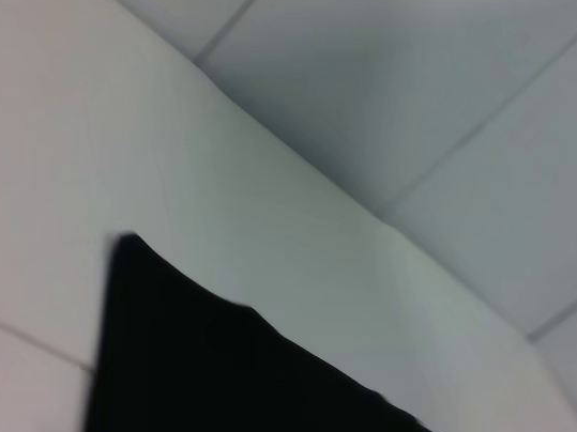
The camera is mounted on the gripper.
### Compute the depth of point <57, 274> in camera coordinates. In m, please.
~0.339 m.

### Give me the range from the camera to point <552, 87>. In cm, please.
~90.7 cm.

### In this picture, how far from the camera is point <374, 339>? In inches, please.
~23.7 in.

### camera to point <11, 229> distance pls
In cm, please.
~33.8 cm.

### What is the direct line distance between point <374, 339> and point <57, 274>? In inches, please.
~13.4 in.

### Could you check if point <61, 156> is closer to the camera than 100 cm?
Yep.

